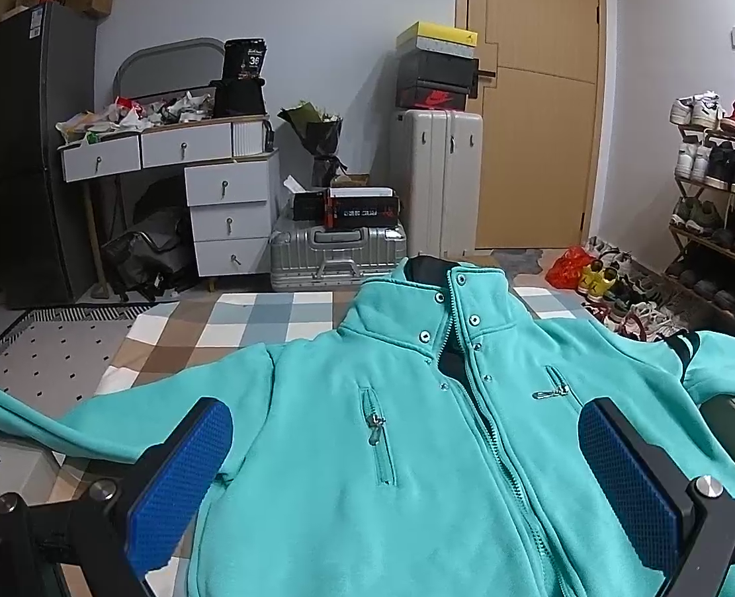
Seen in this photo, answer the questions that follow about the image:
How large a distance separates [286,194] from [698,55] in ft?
6.23

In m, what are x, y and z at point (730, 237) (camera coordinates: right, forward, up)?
(1.190, 0.939, 0.195)

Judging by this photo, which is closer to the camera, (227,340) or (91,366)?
(227,340)

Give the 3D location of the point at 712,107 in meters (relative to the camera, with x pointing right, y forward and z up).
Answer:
(1.175, 0.913, 0.663)

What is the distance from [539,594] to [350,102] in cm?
186.4

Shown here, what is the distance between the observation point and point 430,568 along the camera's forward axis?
0.23 metres

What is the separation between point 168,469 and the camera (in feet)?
0.26

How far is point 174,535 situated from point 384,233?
4.061 ft

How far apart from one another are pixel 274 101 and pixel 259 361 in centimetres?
157.5

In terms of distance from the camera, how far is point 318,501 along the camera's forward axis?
0.920 feet

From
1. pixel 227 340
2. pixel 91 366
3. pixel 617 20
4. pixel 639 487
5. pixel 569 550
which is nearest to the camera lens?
pixel 639 487

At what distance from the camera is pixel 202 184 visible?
1.37m

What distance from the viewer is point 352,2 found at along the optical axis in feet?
4.90

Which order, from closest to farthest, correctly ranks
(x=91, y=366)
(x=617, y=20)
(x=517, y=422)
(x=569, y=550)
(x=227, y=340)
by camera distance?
(x=569, y=550) → (x=517, y=422) → (x=227, y=340) → (x=91, y=366) → (x=617, y=20)

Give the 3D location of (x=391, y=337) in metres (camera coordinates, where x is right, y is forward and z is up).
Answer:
(0.027, 0.463, -0.044)

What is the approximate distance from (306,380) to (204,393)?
0.11 metres

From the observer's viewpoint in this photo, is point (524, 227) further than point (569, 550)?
Yes

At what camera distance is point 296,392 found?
394 mm

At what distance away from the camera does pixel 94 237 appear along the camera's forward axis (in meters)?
1.48

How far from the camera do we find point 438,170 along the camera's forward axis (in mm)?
1394

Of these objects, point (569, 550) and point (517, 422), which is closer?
point (569, 550)

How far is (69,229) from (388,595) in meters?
1.84

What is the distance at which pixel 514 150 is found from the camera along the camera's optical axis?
6.148 feet
